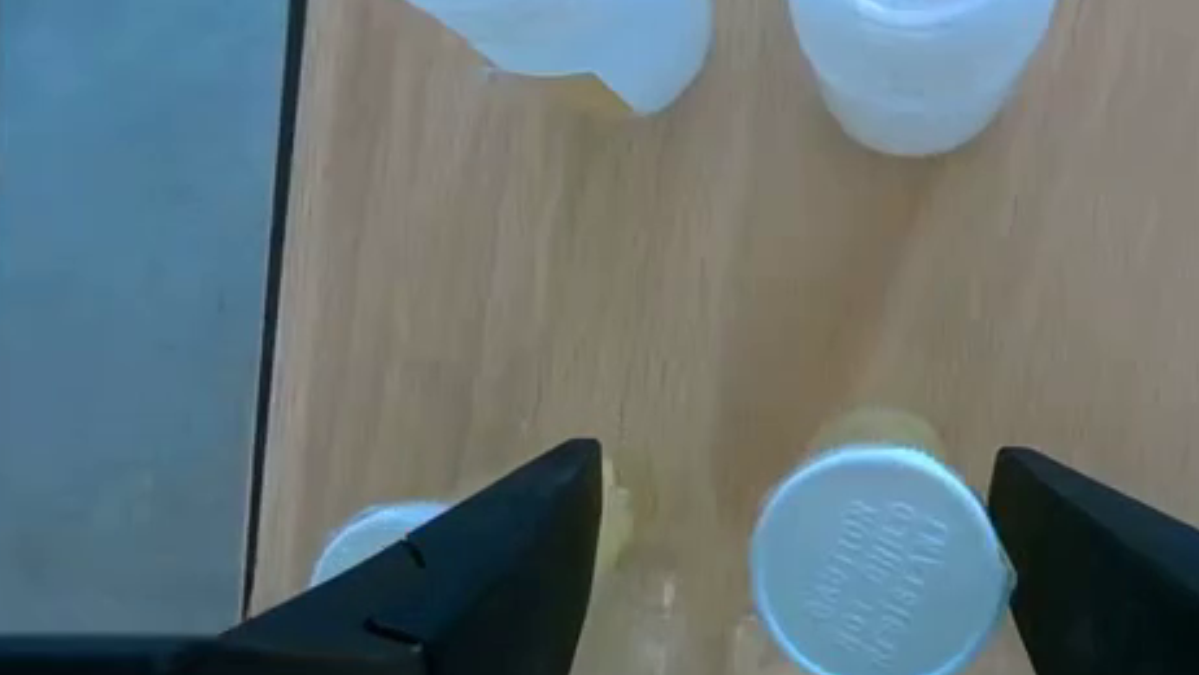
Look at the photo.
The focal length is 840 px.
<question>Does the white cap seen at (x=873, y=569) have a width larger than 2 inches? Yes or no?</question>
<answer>no</answer>
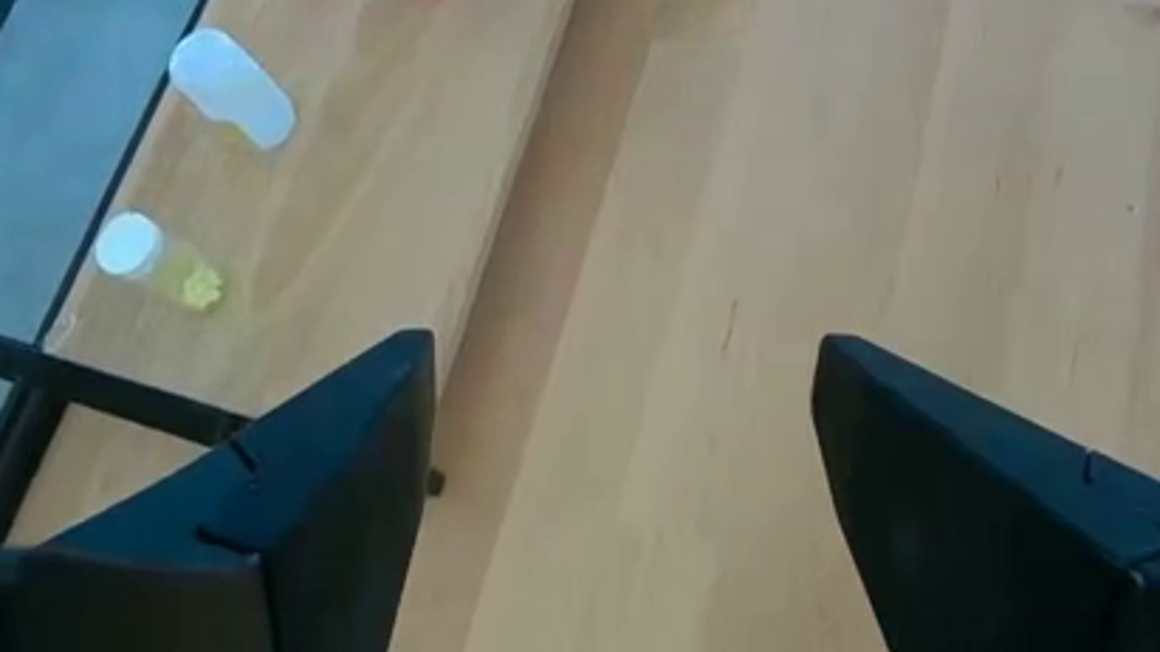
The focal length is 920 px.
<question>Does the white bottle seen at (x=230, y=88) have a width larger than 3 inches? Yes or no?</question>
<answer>no</answer>
